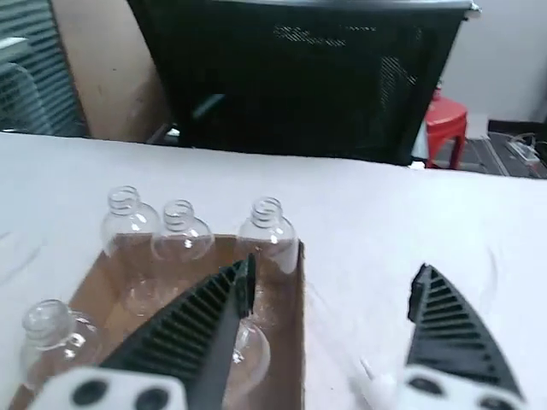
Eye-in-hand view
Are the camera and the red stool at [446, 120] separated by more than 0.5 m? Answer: Yes
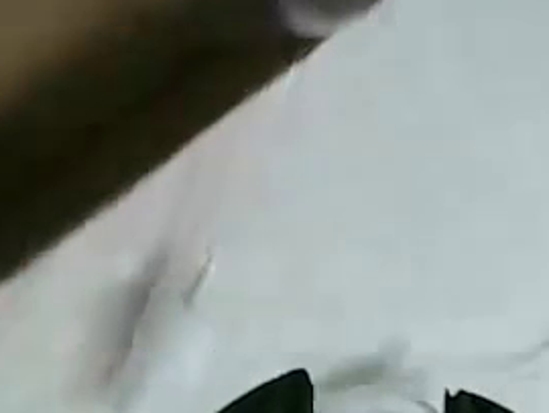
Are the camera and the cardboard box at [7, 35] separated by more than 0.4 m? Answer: No
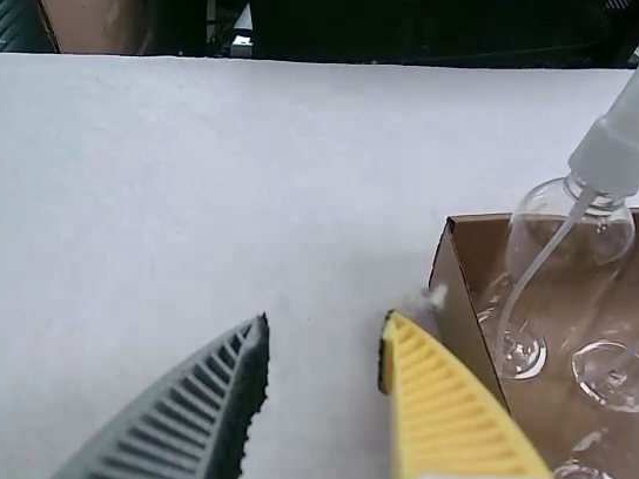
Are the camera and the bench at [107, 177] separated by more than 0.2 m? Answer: Yes
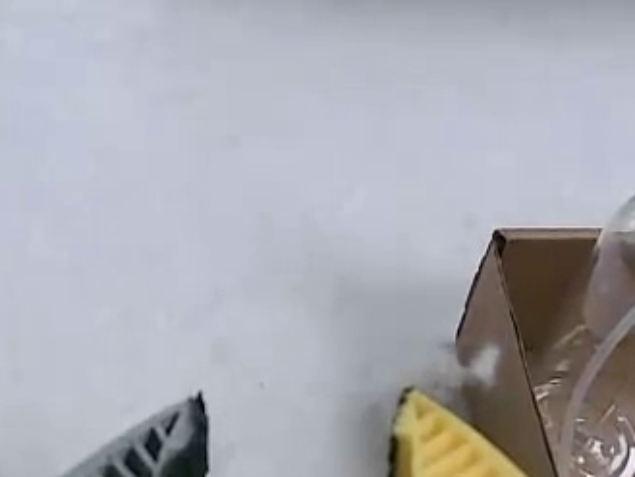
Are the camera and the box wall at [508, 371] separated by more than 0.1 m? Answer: Yes
